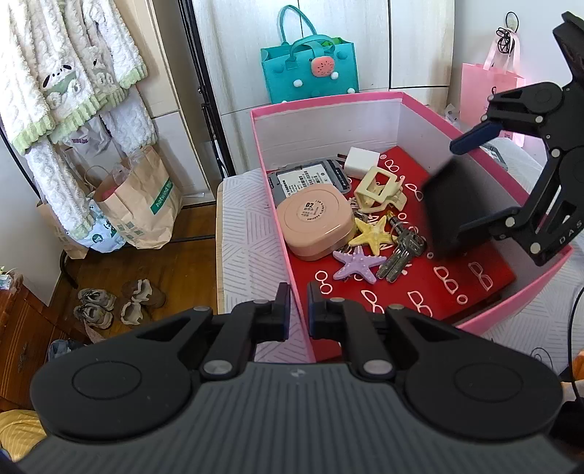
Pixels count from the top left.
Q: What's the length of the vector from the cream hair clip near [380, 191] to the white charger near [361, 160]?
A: From the cream hair clip to the white charger it is 2.6 inches.
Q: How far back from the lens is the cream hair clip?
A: The estimated depth of the cream hair clip from the camera is 11.6 inches.
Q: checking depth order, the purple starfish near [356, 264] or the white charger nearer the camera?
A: Of the purple starfish near [356, 264] and the white charger, nearest the camera position is the purple starfish.
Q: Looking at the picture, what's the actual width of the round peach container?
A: The span of the round peach container from edge to edge is 2.8 inches.
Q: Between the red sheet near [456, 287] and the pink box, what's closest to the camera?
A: In the depth comparison of the red sheet and the pink box, the closer one is the red sheet.
